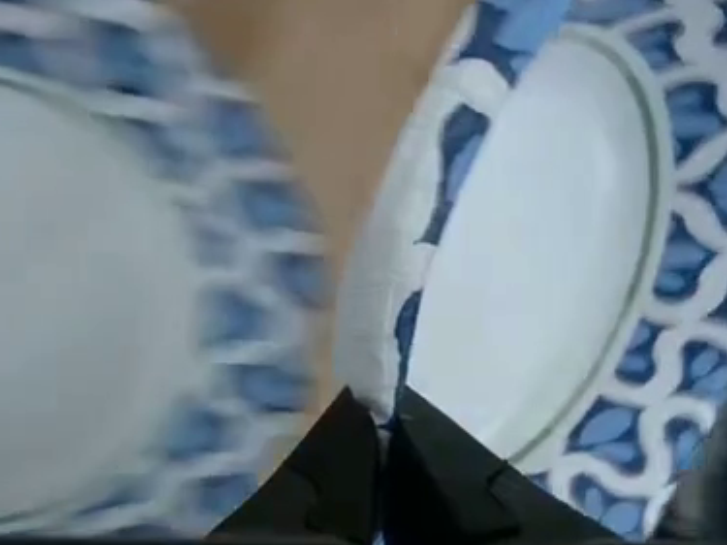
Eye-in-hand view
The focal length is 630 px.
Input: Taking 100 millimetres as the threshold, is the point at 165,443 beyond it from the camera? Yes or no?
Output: yes
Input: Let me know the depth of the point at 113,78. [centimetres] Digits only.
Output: 21.0
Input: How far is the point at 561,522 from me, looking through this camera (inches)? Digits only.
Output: 2.4
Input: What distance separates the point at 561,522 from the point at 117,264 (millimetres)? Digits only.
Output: 194
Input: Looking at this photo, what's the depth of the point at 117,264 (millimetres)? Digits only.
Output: 220
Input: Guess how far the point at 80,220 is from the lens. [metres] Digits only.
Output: 0.212
